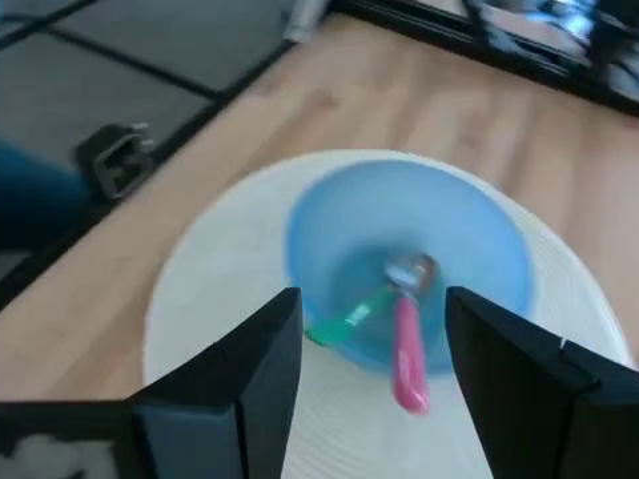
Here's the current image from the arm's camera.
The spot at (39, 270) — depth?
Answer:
approximately 33.5 centimeters
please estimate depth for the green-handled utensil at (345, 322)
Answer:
approximately 25.8 centimeters
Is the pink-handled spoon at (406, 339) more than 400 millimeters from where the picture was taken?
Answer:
no
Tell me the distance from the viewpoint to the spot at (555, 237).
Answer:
approximately 39.5 centimeters
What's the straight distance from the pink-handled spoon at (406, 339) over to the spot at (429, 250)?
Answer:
approximately 13.4 centimeters
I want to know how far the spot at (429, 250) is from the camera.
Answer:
approximately 36.2 centimeters
